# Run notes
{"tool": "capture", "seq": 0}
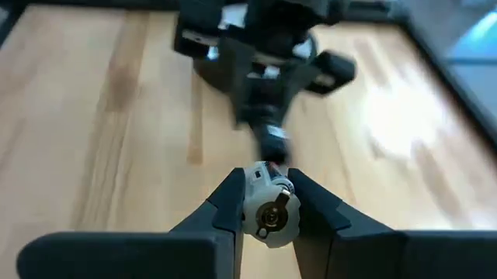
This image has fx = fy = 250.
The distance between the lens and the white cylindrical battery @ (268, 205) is 8.2 cm.
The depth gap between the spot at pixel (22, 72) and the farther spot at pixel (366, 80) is 8.1 cm.
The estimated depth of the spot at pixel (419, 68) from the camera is 46.8 cm.
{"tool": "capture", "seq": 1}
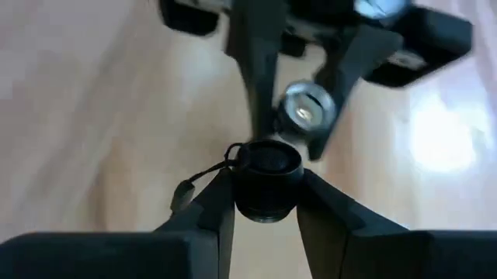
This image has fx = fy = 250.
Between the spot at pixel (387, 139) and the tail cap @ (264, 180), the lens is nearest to the tail cap @ (264, 180).
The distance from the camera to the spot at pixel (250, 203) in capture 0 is 8.2 cm.
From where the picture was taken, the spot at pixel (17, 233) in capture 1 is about 17.0 cm away.
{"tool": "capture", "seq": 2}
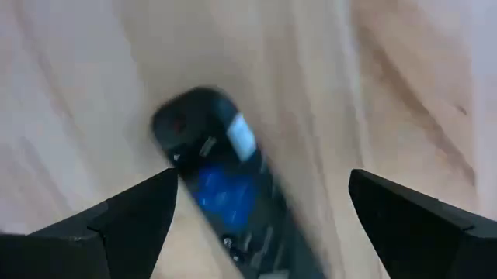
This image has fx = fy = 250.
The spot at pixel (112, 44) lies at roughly 11.1 cm from the camera.
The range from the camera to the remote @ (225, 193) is 10.9 cm.
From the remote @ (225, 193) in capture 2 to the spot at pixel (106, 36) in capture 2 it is 8.6 cm.
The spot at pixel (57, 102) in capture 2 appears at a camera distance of 11.8 cm.
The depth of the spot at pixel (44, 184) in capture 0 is 27.1 cm.
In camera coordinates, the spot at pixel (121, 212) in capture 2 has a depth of 6.7 cm.
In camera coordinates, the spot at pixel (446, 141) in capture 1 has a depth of 27.0 cm.
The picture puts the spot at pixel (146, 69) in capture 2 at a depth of 11.3 cm.
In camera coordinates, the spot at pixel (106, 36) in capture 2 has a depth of 11.0 cm.
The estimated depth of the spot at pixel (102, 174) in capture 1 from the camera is 19.5 cm.
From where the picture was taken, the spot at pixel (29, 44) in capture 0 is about 37.9 cm away.
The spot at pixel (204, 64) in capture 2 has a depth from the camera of 11.2 cm.
